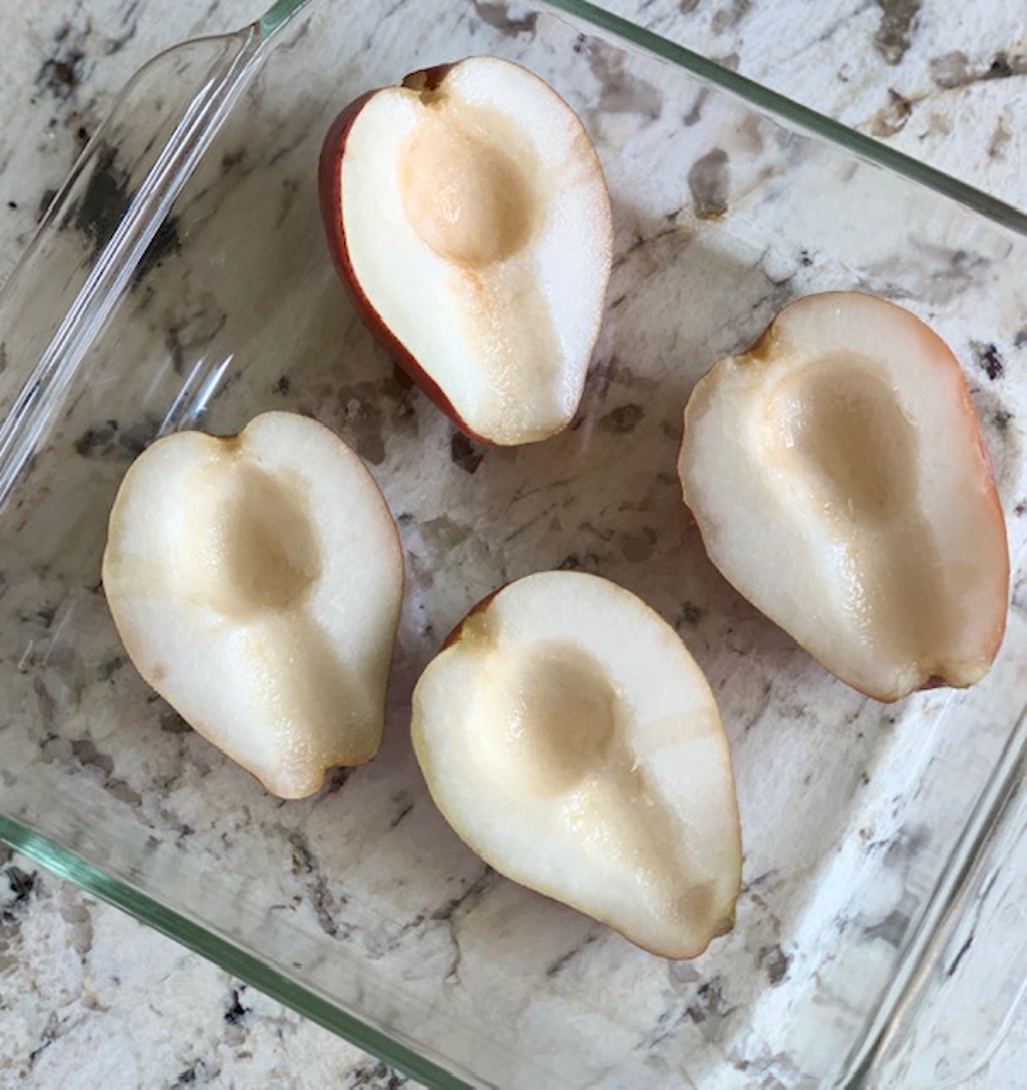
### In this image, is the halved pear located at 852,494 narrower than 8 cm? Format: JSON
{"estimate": true}

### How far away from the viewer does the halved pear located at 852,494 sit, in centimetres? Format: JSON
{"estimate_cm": 45.9}

